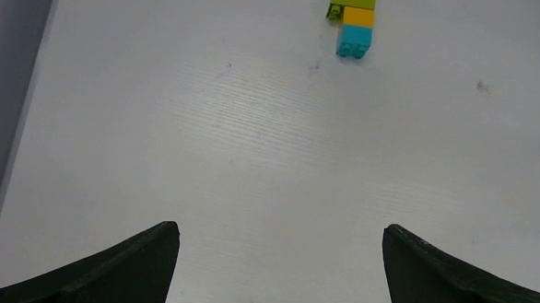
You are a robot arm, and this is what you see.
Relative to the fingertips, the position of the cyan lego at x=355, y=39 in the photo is higher.
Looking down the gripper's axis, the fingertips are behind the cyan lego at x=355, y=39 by 27 centimetres.
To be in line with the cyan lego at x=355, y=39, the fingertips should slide 7 centimetres to the right.
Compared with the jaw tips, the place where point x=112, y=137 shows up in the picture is higher.
